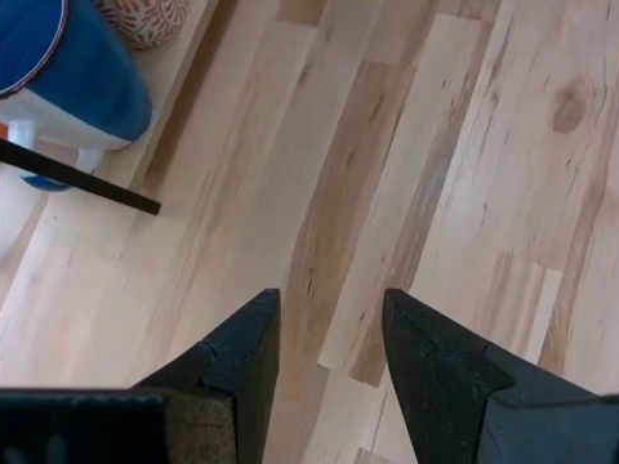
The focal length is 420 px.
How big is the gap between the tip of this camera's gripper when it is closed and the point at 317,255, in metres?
0.20

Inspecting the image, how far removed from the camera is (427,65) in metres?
0.32

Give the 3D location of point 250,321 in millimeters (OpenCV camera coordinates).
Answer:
(-12, 18, 83)

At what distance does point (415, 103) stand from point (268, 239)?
149 millimetres

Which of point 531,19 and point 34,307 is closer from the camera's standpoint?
point 531,19

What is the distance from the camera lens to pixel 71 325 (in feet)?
1.08

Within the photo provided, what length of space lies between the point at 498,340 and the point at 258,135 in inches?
8.97

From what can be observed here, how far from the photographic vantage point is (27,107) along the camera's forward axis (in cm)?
20.7

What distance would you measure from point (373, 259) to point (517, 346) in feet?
0.35

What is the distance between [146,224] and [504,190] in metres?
0.27

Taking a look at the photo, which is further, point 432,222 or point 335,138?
point 335,138

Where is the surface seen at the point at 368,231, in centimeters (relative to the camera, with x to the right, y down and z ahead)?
(4.2, 0.0, 30.1)

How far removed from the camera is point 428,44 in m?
0.32

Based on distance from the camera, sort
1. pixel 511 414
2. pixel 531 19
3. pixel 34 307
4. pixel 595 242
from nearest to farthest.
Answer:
pixel 511 414 → pixel 595 242 → pixel 531 19 → pixel 34 307

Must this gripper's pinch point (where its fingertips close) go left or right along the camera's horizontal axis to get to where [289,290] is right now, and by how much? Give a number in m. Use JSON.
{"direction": "left", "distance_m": 0.022}

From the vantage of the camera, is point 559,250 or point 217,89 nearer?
point 559,250

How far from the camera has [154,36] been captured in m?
0.30

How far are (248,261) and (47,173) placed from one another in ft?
0.47

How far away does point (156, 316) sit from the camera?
31.8 cm

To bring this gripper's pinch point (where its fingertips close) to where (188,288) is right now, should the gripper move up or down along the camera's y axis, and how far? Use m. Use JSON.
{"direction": "down", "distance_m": 0.023}

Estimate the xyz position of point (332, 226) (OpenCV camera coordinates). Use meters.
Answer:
(0.016, -0.004, 0.307)

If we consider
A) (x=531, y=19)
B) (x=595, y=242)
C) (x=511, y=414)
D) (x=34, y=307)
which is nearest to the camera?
(x=511, y=414)

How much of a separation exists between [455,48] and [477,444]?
12.51 inches

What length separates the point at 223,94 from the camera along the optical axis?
346 millimetres

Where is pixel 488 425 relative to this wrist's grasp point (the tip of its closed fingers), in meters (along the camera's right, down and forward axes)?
(0.018, 0.008, -0.049)

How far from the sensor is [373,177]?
1.013ft

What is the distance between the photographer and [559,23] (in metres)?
0.31
